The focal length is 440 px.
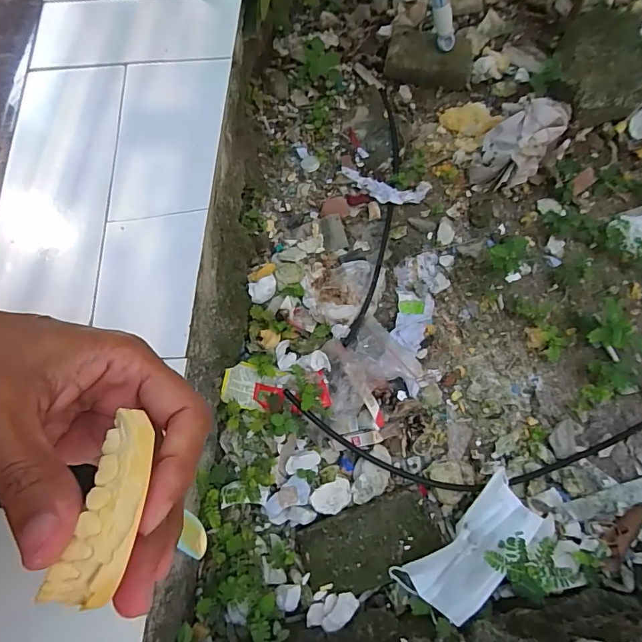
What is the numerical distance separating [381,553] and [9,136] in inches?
26.98

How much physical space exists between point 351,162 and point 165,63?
31.0 cm

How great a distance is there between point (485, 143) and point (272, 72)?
1.291 feet

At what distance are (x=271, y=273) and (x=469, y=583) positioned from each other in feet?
1.524

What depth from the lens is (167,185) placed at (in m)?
0.514

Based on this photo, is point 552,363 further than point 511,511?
Yes

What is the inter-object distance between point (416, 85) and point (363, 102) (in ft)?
0.324

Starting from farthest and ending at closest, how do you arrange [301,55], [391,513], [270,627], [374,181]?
[301,55], [374,181], [391,513], [270,627]

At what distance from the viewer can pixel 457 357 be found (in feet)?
2.068

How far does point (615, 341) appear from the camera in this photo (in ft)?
1.786

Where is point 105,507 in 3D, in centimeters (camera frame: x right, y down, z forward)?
(-6.6, 5.7, 13.2)

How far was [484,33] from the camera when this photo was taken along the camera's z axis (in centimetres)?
82.0

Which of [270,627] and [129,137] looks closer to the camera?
[270,627]

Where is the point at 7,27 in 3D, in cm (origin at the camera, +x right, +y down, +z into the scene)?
(-43.6, -40.8, 60.6)

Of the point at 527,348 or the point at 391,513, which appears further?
the point at 527,348

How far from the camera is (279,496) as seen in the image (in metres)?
0.526

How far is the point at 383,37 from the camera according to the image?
823mm

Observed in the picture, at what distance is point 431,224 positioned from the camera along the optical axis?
70.5 centimetres

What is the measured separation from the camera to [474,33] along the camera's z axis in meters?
0.813

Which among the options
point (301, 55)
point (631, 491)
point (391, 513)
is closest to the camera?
point (391, 513)

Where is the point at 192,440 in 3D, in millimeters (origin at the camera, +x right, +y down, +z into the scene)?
(-47, 44, 159)

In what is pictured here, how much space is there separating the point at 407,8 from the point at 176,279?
0.718 meters

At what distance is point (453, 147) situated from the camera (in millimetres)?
743
